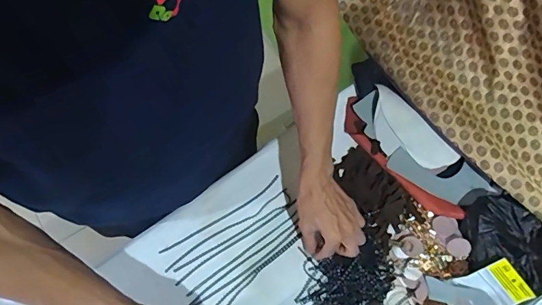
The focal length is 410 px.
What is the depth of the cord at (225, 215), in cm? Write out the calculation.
Edges: (162, 253), (277, 178)
Real size ≈ 23.2 cm
Size in pixels = √((277 − 162)² + (253 − 178)²) = 137 px
Depth = focal length × real size / size in pixels = 410 × 23.2 / 137 = 69.4 cm
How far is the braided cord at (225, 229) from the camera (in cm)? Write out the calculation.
Edges: (165, 271), (289, 204)
Real size ≈ 23.7 cm
Size in pixels = √((289 − 165)² + (271 − 204)²) = 141 px
Depth = focal length × real size / size in pixels = 410 × 23.7 / 141 = 68.9 cm
